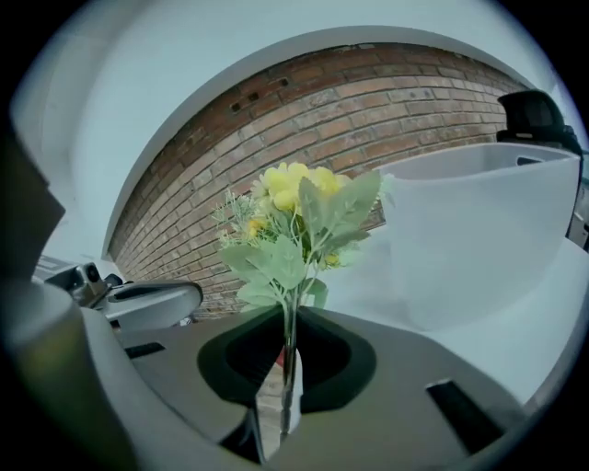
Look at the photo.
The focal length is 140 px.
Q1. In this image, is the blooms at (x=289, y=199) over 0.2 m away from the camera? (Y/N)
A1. N

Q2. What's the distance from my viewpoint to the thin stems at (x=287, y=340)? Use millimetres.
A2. roughly 95 mm

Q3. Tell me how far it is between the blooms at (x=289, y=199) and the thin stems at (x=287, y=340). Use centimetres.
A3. roughly 11.5 cm

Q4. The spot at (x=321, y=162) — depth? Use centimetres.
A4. roughly 43.0 cm

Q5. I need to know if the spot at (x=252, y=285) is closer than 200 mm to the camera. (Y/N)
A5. Y

